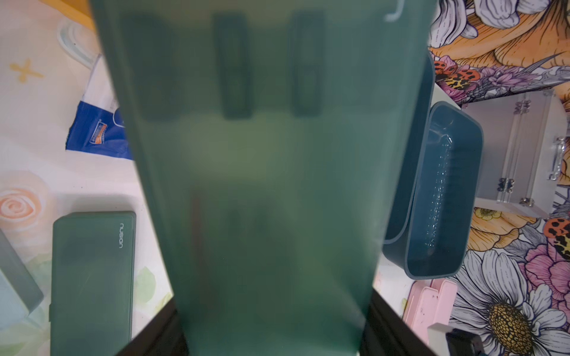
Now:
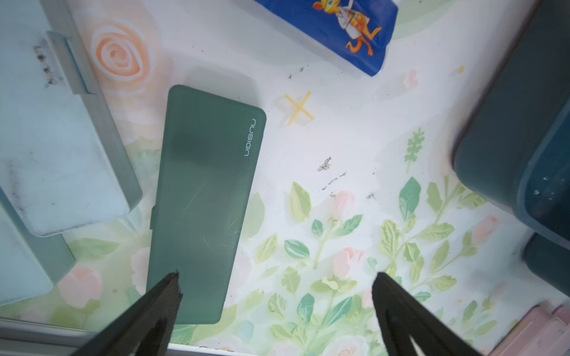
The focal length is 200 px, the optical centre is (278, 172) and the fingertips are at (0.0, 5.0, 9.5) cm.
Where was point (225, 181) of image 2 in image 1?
[109, 268]
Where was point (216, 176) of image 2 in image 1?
[100, 266]
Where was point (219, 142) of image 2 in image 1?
[98, 243]
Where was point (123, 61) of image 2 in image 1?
[19, 208]
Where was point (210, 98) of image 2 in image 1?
[86, 219]
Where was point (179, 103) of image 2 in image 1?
[62, 228]
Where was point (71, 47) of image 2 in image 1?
out of view
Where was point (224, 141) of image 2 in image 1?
[102, 242]
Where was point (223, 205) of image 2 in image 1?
[110, 285]
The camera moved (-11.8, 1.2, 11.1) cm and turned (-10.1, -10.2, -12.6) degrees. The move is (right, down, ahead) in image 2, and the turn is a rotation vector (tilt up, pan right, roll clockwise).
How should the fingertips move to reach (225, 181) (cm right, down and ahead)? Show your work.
Match in image 1: (109, 268)
Lens distortion: small
Without the rotation = (109, 268) rotated by (10.1, 10.2, 12.6) degrees = (158, 191)
Disparity in x = 158 - 225 = -67 px
Pixels from centre = 158 - 278 = -120 px
Depth = (focal length * move right - pixels from centre * move ahead) / disparity = (200 * (-11.8) - (-120) * 11.1) / (-67) = (-2360 - (-1332)) / (-67) = -1028 / (-67) = 15.3 cm
Right of the camera = (x - centre x) * depth / focal length = (225 - 278) * 15.3 / 200 = -4.1 cm
Down from the camera = (y - centre y) * depth / focal length = (181 - 172) * 15.3 / 200 = 0.7 cm
Offset = (right, down, depth) - fingertips = (-4.1, 0.7, 15.3) - (0.0, 5.0, 9.5) = (-4.1, -4.3, 5.8) cm
Between the fingers? no
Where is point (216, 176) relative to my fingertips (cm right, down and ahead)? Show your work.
Match in image 1: (100, 266)
Lens distortion: small
Without the rotation = (100, 266) rotated by (10.1, 10.2, 12.6) degrees = (152, 187)
Disparity in x = 152 - 216 = -64 px
Pixels from centre = 152 - 278 = -126 px
Depth = (focal length * move right - pixels from centre * move ahead) / disparity = (200 * (-11.8) - (-126) * 11.1) / (-64) = (-2360 - (-1398.6)) / (-64) = -961.4 / (-64) = 15.0 cm
Right of the camera = (x - centre x) * depth / focal length = (216 - 278) * 15.0 / 200 = -4.7 cm
Down from the camera = (y - centre y) * depth / focal length = (176 - 172) * 15.0 / 200 = 0.3 cm
Offset = (right, down, depth) - fingertips = (-4.7, 0.3, 15.0) - (0.0, 5.0, 9.5) = (-4.7, -4.7, 5.5) cm
Between the fingers? no
